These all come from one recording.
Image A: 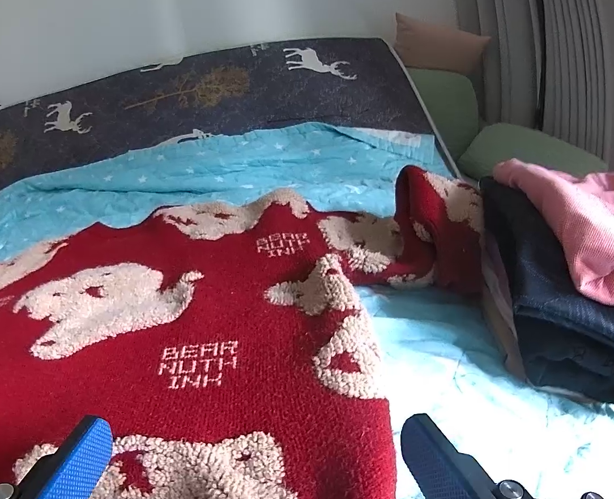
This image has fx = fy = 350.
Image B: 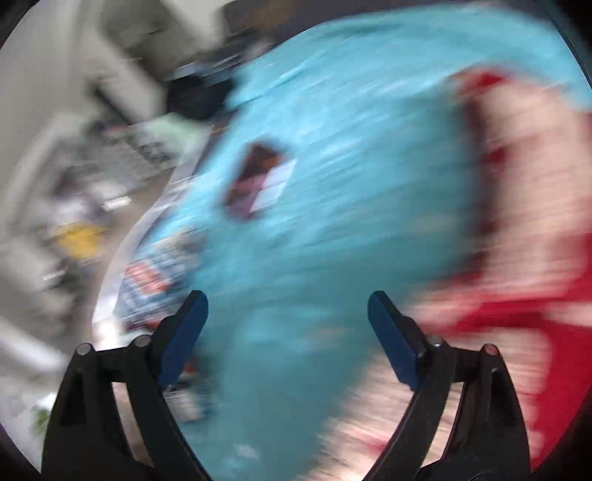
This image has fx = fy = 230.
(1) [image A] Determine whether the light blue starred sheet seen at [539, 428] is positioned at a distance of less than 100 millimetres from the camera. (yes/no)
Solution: no
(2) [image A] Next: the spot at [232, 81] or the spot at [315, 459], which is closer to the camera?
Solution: the spot at [315, 459]
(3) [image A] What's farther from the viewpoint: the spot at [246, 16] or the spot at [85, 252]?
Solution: the spot at [246, 16]
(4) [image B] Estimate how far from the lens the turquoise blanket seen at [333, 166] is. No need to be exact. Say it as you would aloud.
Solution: two hundred eighty-six millimetres
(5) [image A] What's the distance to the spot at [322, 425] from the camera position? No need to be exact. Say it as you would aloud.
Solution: one hundred sixty-nine millimetres
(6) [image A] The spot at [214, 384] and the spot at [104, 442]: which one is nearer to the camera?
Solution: the spot at [104, 442]
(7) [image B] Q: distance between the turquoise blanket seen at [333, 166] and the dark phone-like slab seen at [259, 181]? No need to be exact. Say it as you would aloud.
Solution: one hundred sixty-seven millimetres
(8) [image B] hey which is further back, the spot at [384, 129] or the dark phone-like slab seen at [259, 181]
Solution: the dark phone-like slab seen at [259, 181]
